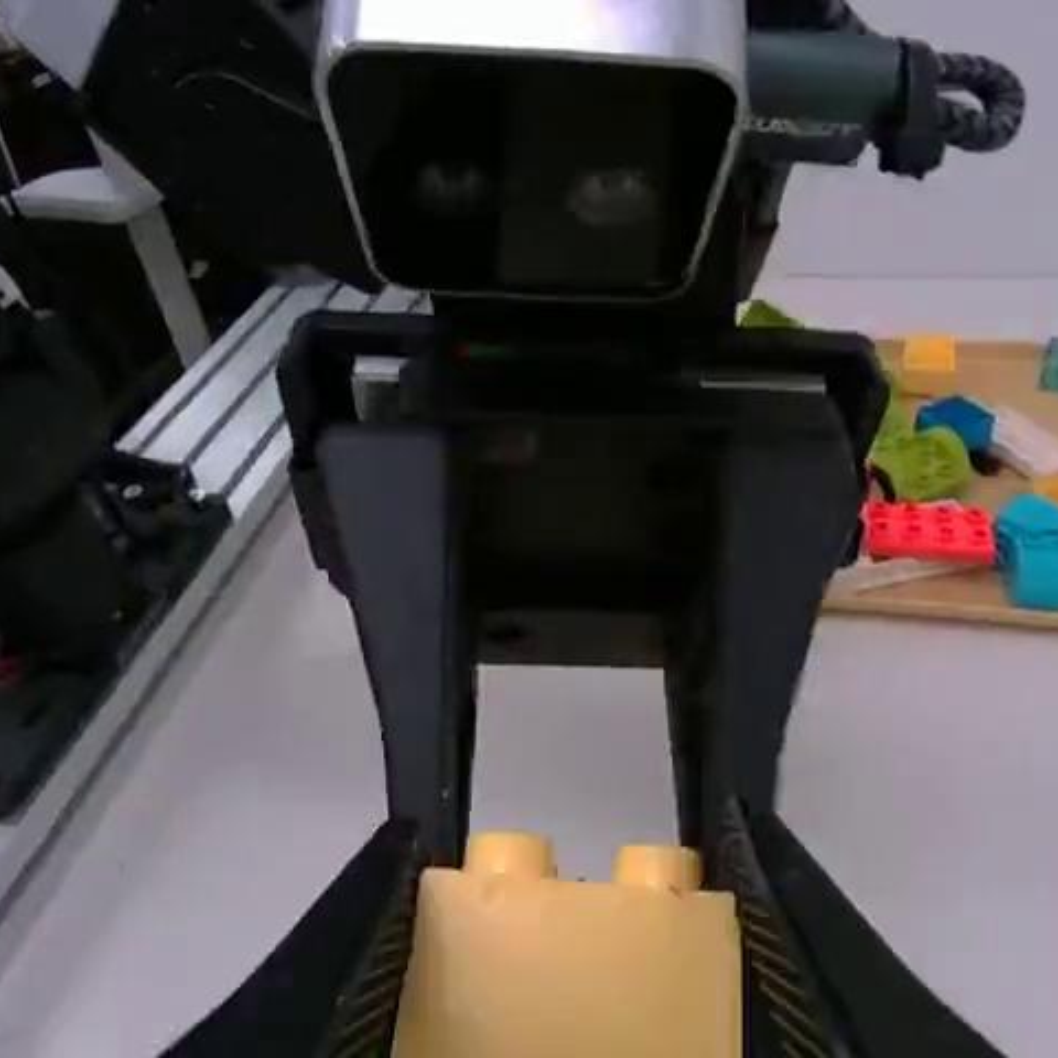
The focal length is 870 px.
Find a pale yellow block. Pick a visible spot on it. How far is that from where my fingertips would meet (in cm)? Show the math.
Where the fingertips would meet: pixel (584, 856), depth ≈ 9.5 cm
Pale yellow block: pixel (547, 968), depth ≈ 8.1 cm
Ahead = object depth - fingertip depth = 8.1 - 9.5 = -1.4 cm
Right of the fingertips ≈ -0.4 cm
Down from the fingertips ≈ 0.6 cm
Distance = √(ahead² + right² + down²) = √((-1.4)² + (-0.4)² + 0.6²) = 1.6 cm
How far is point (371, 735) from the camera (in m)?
0.41
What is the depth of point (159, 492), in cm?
47.4
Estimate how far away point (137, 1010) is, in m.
0.32
